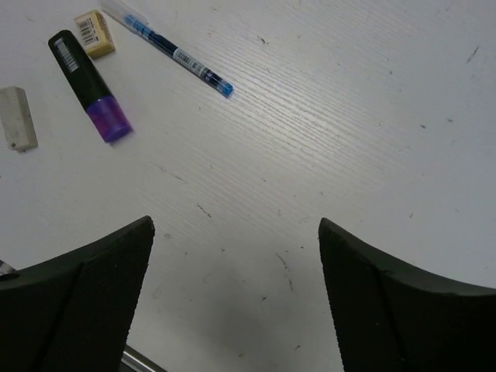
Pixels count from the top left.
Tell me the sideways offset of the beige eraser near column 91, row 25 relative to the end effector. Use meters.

0.129 m left

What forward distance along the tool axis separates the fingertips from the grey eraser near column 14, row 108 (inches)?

5.6 in

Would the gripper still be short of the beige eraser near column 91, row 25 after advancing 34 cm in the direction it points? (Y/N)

N

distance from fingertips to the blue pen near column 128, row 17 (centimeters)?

22.2 cm

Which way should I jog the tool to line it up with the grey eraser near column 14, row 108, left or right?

left

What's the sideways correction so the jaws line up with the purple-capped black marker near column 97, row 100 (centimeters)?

12.2 cm left

